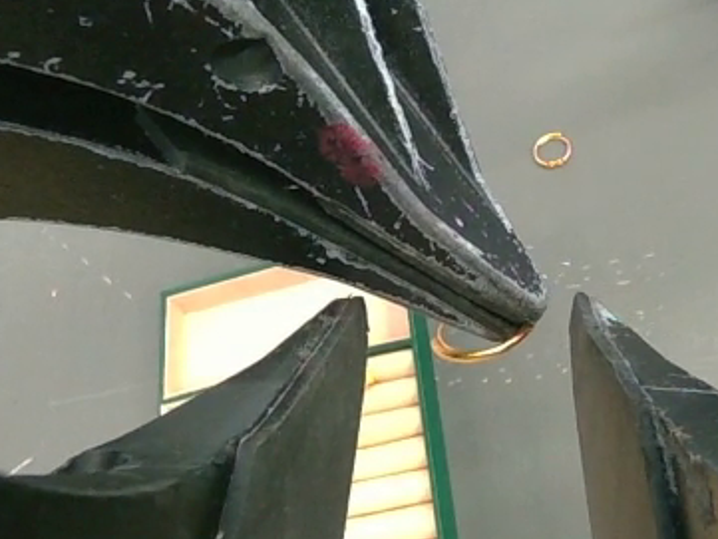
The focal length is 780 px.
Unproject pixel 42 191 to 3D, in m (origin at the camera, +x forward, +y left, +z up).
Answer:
(0.106, 0.041, 0.010)

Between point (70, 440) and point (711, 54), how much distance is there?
1.458ft

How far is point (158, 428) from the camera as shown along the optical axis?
0.300 ft

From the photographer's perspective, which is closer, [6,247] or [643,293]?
[643,293]

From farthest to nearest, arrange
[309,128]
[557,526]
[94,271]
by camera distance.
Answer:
1. [94,271]
2. [557,526]
3. [309,128]

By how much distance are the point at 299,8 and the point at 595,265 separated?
1.007 feet

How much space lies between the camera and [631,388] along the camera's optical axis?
9.5 cm

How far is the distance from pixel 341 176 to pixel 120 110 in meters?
0.031

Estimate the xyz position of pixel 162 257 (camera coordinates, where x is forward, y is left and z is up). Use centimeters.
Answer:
(52.6, 12.6, 0.9)

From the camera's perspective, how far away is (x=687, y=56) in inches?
16.71

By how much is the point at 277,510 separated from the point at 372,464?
31.7 cm

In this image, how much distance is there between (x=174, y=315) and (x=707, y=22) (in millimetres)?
362

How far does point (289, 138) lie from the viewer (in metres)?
0.107

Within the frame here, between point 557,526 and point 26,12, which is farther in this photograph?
point 557,526

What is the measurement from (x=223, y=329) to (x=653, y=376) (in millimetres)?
399

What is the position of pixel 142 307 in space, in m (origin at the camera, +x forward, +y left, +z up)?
(0.517, 0.136, -0.023)

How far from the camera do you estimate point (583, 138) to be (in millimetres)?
433

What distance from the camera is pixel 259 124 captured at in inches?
4.13

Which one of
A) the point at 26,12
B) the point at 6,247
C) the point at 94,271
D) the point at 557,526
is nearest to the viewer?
the point at 26,12

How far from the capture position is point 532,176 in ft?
1.437

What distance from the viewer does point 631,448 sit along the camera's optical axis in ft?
0.301

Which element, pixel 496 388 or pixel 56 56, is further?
pixel 496 388

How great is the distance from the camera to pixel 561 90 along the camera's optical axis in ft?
1.477
